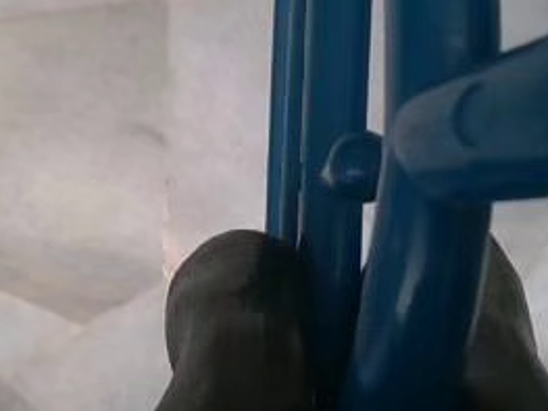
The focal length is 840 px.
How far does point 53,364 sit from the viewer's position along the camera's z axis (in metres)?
0.709

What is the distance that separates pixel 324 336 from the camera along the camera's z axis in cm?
8.1

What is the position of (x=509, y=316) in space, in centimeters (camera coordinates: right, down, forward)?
(2.1, 1.0, 7.7)

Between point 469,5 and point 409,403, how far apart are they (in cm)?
3.1

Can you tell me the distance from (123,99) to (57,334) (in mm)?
214

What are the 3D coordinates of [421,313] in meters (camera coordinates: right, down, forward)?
(0.011, 0.008, 0.063)

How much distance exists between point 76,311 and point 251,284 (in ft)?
2.093

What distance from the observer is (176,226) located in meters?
0.650

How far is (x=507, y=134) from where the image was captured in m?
0.067

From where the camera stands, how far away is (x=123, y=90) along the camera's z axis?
63.1cm

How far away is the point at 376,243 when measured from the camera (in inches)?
2.58

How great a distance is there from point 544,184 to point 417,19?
16 millimetres

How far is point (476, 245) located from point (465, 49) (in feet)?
0.049

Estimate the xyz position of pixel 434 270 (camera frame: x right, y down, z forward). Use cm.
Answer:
(1.2, 0.5, 6.3)

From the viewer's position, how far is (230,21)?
60.9 cm

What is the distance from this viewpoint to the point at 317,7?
94 mm

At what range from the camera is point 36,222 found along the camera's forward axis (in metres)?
0.676
